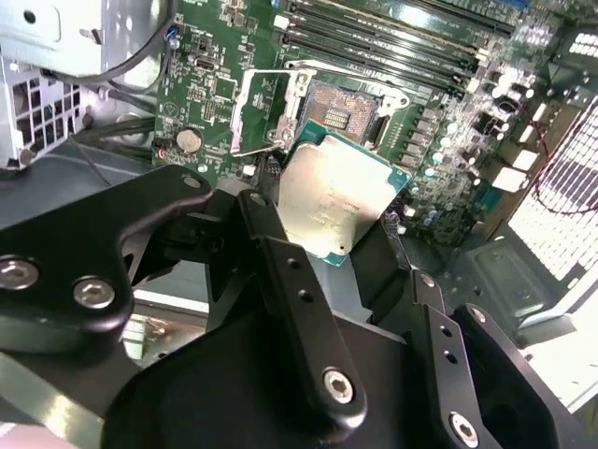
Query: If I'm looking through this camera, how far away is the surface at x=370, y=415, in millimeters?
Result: 69 millimeters
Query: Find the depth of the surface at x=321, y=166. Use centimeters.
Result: 14 centimeters
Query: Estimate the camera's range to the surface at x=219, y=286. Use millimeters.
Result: 109 millimeters
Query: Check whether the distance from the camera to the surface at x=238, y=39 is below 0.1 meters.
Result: nope
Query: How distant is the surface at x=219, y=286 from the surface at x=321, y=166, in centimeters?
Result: 6 centimeters
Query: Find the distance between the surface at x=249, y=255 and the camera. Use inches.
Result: 4 inches
